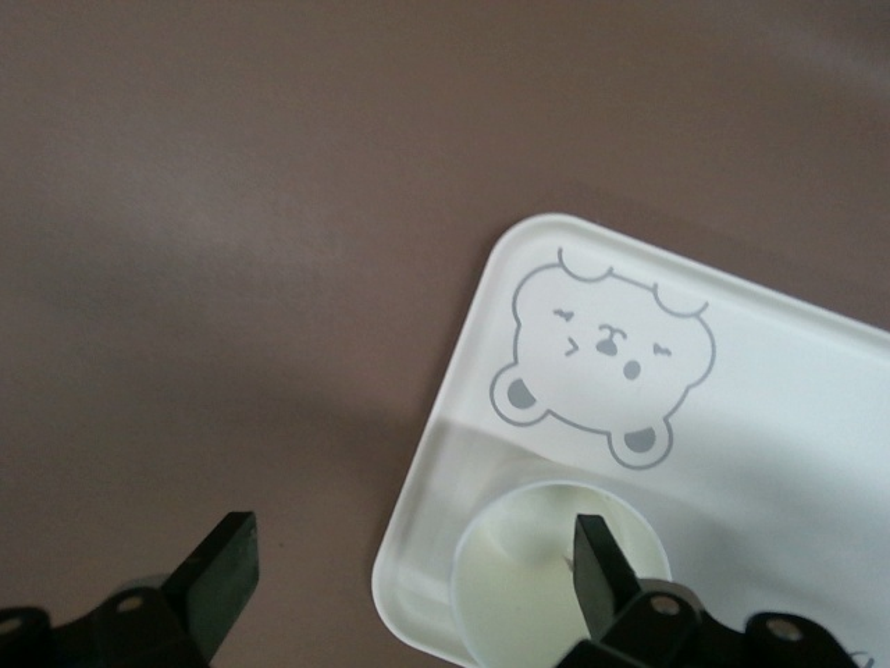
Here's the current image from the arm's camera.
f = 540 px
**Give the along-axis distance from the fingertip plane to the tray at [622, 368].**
Roughly 10.7cm

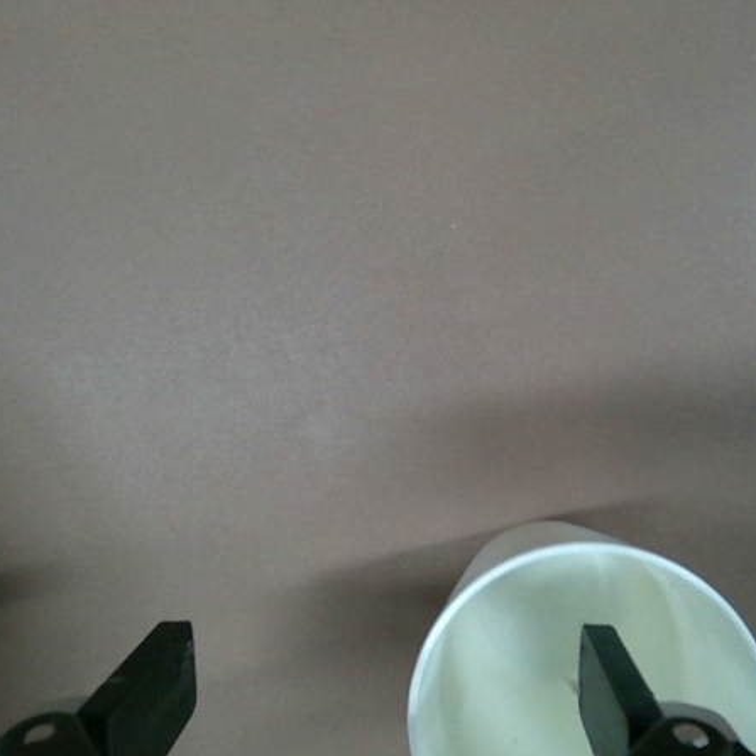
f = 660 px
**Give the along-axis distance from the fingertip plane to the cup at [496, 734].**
Roughly 1.9cm

